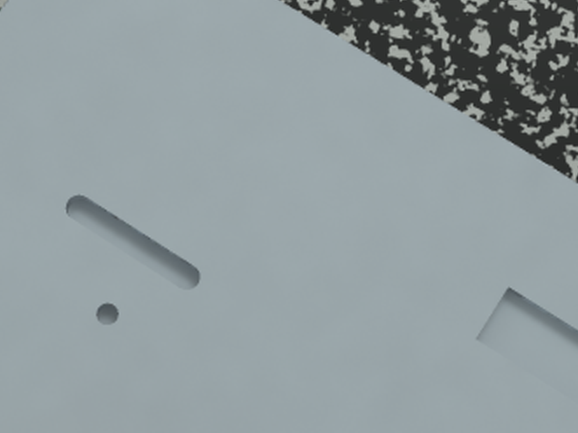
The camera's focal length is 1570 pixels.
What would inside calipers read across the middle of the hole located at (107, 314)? Approx. 0.5 cm
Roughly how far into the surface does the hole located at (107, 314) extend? Approx. 0.3 cm
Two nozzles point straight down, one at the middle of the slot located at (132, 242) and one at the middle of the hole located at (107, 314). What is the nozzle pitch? Approx. 1.6 cm
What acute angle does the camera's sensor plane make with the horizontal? Approx. 13°
